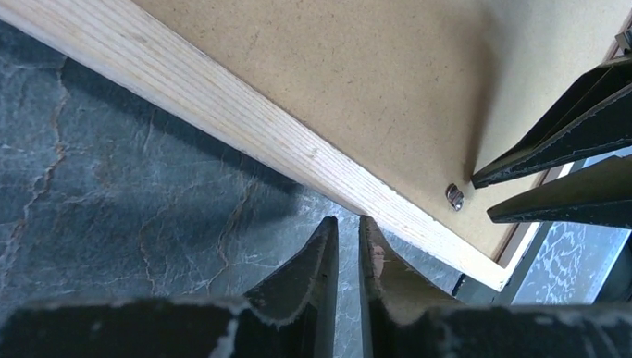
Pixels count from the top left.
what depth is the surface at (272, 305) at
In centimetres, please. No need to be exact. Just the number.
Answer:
7
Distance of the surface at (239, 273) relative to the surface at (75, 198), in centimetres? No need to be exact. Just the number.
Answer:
6
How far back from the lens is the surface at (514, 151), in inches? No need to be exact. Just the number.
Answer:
7
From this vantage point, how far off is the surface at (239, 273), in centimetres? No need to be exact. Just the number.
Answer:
15
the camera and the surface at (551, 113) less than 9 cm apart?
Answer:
no
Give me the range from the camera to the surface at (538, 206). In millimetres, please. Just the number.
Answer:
172
